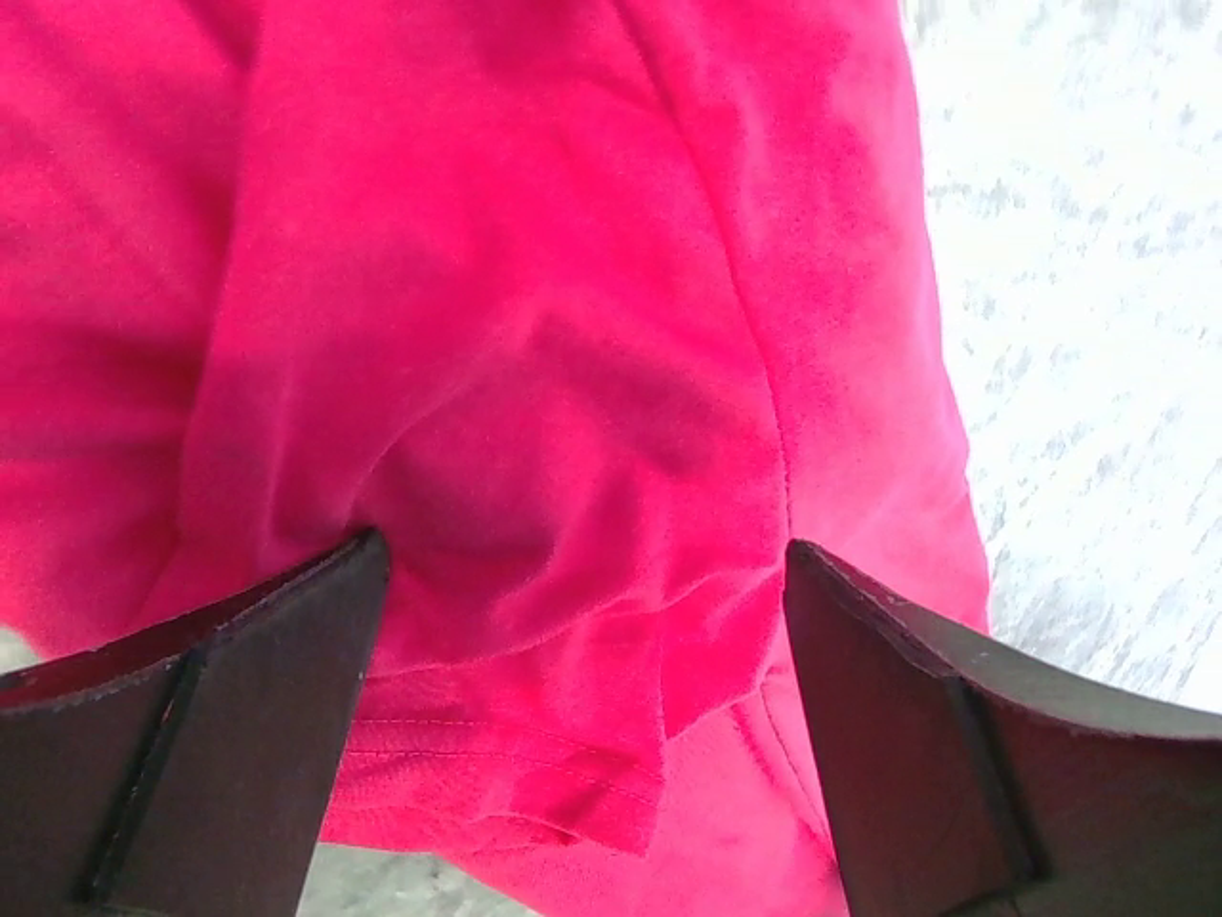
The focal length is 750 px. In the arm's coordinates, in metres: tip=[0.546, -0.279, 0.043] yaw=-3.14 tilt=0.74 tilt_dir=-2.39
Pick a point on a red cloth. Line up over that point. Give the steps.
Red cloth: at (541, 287)
Where the gripper would land: (562, 538)
Offset right in the picture ≈ 0.000 m
Offset up in the picture ≈ 0.050 m
Picture right, in the arm's axes = (cos(yaw), sin(yaw)) = (cos(-3.14), sin(-3.14)) = (-1.000, -0.002)
Picture up, in the arm's axes = (-sin(yaw), cos(yaw)) = (0.002, -1.000)
Move = offset right × picture right + offset up × picture up = 0.000 × (-1.000, -0.002) + 0.050 × (0.002, -1.000) = (0.000, -0.050) m
New position = tip + move = (0.546, -0.279) + (0.000, -0.050) = (0.546, -0.329) m
Distance to move = √(0.000² + (-0.050)²) = 0.050 m
Lined up already (within 0.02 m)? 0.050 ≥ 0.02, so no
